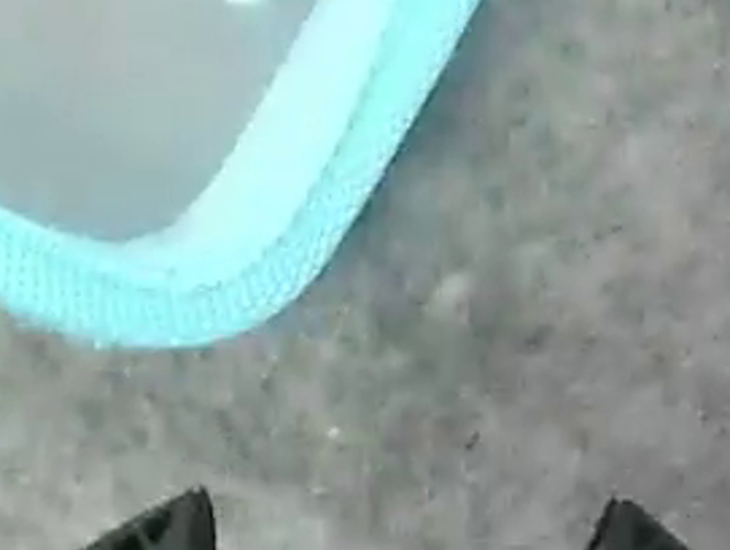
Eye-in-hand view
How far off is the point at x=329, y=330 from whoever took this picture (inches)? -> Approximately 6.4 inches
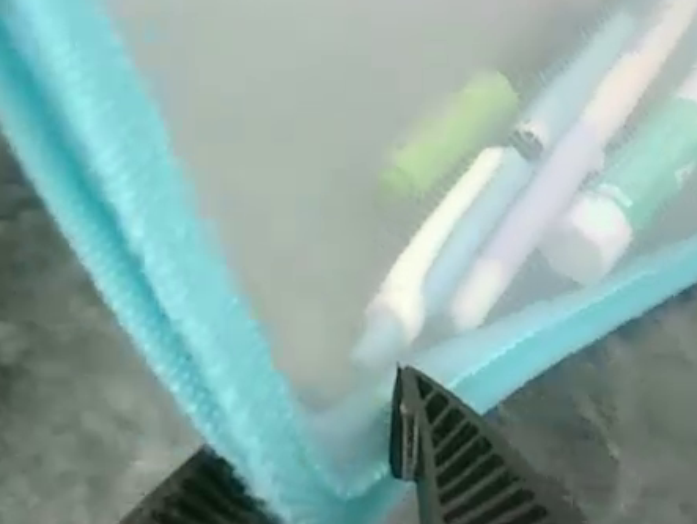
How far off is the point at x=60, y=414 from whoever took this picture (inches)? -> Approximately 7.2 inches
